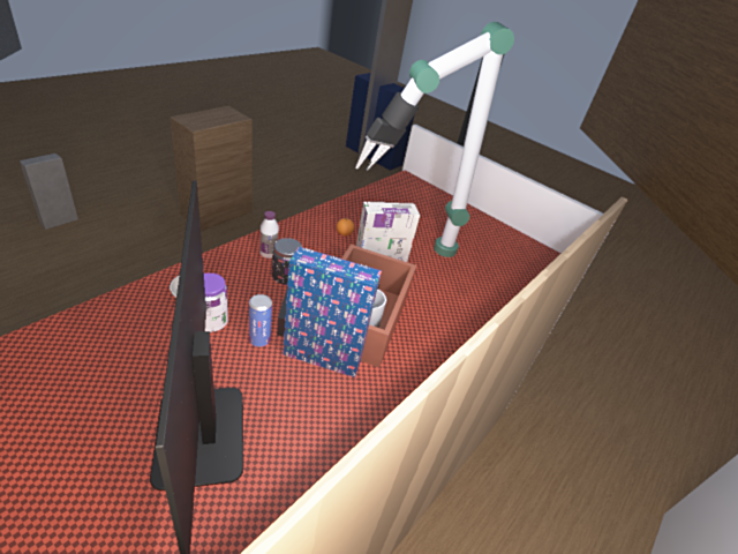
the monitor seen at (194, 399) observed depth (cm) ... 81
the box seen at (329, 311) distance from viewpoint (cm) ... 104
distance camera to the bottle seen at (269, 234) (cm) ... 140
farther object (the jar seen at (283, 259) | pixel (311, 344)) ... jar seen at (283, 259)
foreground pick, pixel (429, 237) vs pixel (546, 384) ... pixel (429, 237)
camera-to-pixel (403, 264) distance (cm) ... 134
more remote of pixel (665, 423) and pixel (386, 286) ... pixel (665, 423)
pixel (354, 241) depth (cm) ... 159
